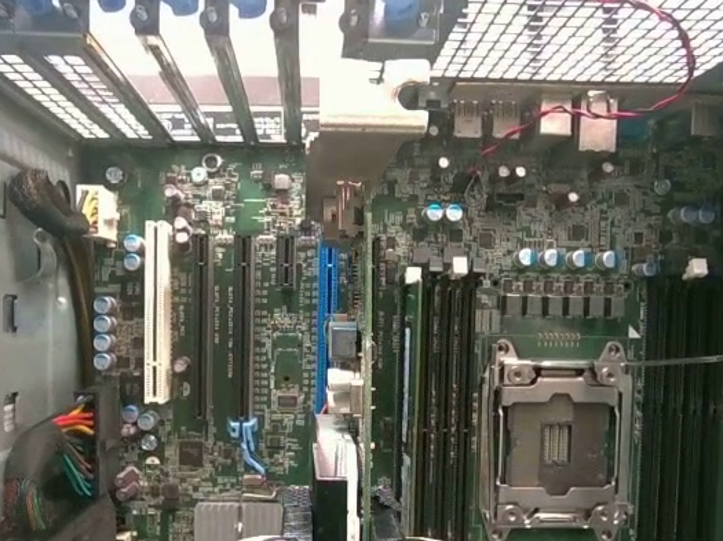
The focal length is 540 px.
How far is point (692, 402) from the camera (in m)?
0.267
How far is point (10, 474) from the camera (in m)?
0.201
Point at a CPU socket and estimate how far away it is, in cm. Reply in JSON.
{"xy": [554, 460], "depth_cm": 26.9}
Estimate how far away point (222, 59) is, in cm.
17.3
